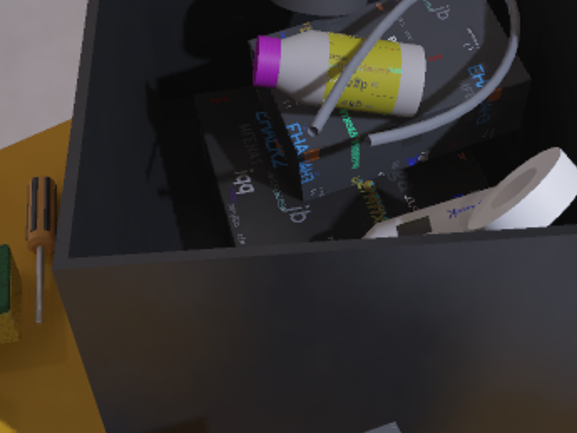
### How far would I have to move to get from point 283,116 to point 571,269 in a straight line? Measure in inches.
10.2 in

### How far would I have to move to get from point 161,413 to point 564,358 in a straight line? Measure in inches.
8.1 in

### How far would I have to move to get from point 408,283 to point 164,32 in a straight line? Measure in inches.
17.1 in

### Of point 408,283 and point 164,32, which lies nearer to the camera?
point 408,283

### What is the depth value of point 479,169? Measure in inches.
26.9 in

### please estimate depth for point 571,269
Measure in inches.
16.7 in

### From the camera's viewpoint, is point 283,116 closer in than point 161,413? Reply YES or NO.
NO

